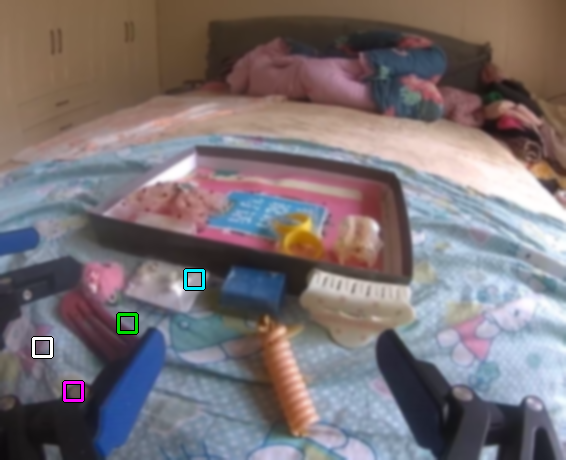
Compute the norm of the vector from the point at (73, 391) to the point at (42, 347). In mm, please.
157 mm
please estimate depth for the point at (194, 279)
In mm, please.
206 mm
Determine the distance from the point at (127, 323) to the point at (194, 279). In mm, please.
63 mm
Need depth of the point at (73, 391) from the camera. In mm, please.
60 mm
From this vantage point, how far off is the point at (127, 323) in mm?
184 mm
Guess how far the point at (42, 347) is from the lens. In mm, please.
151 mm
